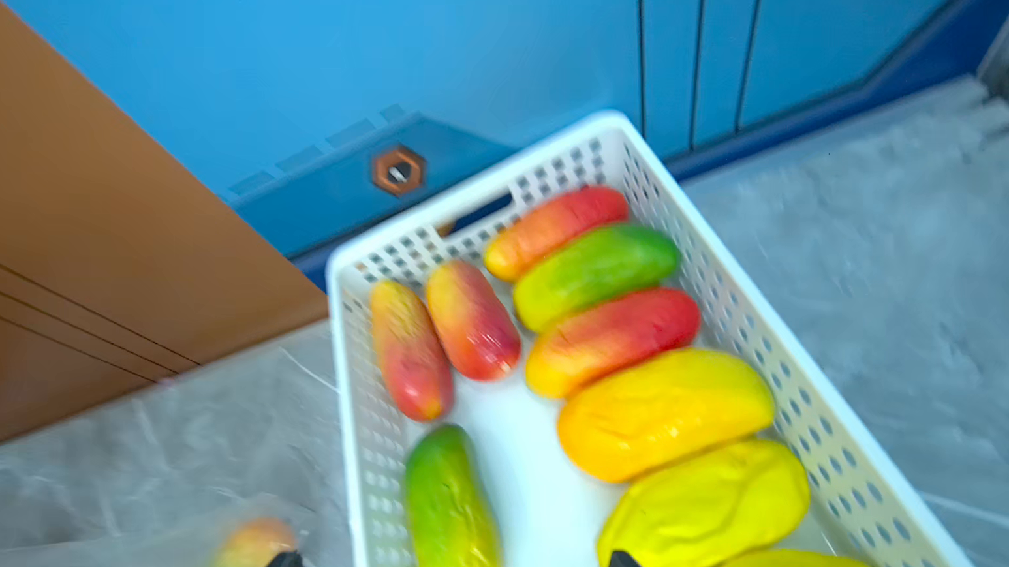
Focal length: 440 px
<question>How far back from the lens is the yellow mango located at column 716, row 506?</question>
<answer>0.231 m</answer>
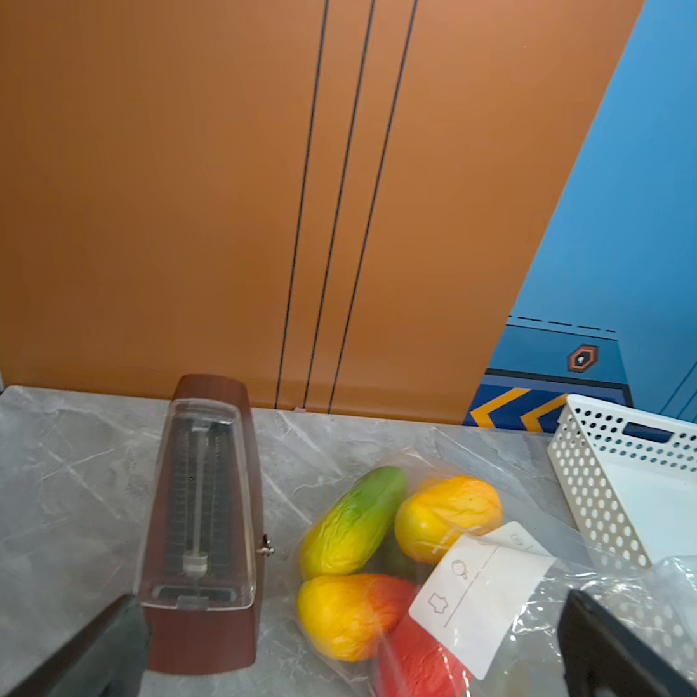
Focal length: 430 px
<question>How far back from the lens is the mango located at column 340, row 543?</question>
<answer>0.344 m</answer>
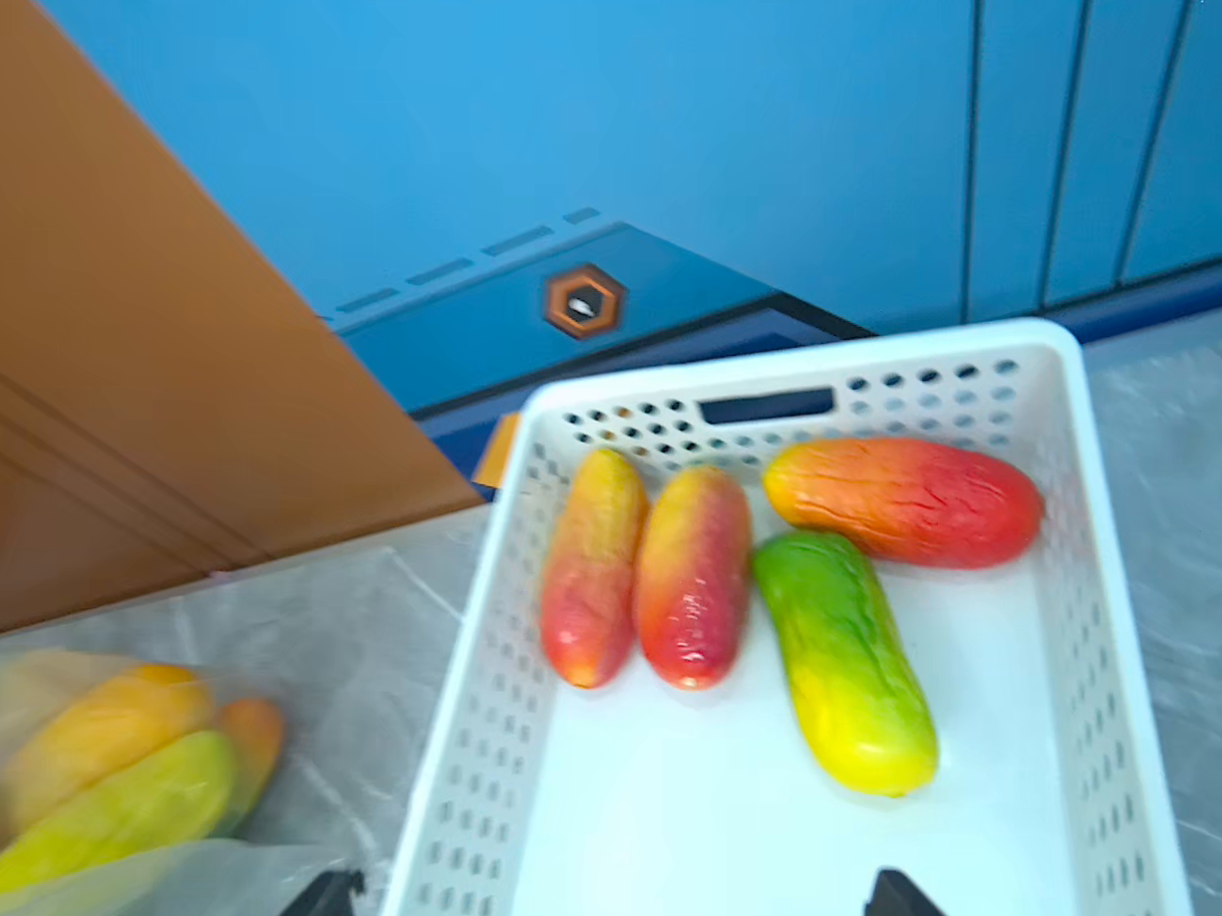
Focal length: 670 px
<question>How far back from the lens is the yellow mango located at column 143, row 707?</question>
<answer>0.358 m</answer>
